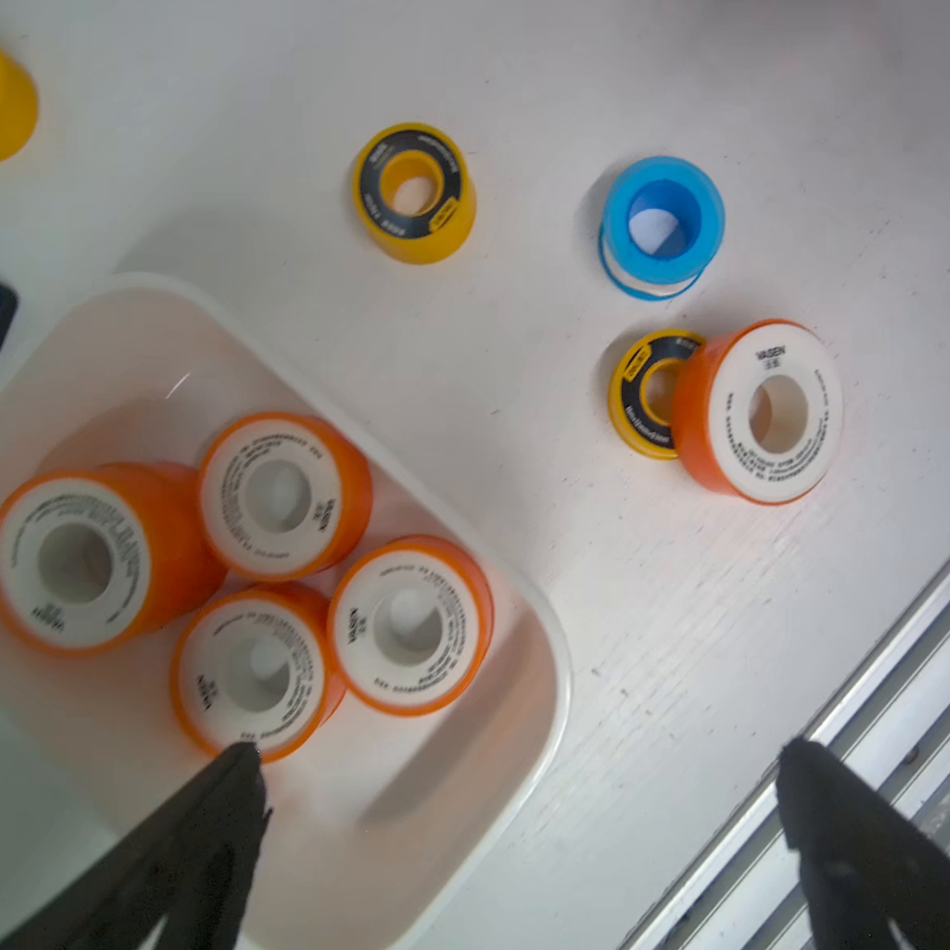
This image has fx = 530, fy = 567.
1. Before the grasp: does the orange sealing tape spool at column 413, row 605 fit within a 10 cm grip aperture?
yes
